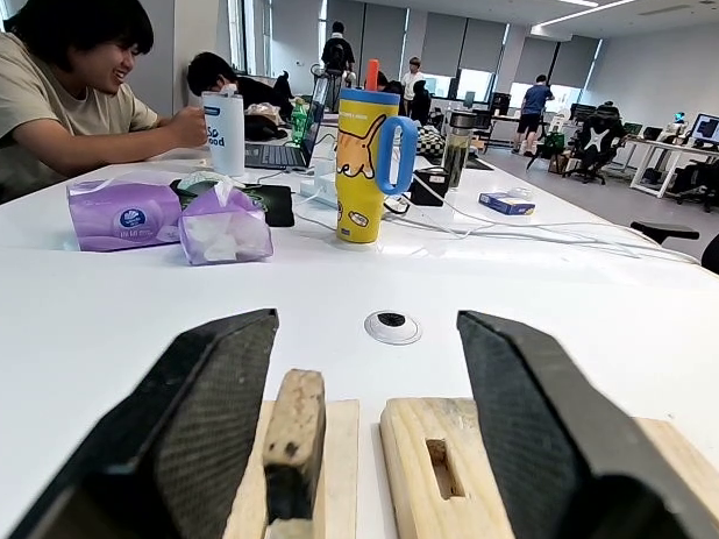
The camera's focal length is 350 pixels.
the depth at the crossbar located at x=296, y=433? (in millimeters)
Roughly 81 millimeters
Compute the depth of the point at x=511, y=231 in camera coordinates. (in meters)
Roughly 0.691 meters
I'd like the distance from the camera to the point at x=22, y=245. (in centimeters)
Roughly 43.2 centimeters
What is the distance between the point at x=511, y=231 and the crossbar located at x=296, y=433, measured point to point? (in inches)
Roughly 27.3 inches
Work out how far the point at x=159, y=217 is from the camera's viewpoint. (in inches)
Roughly 18.5 inches
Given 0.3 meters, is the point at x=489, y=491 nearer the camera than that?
Yes
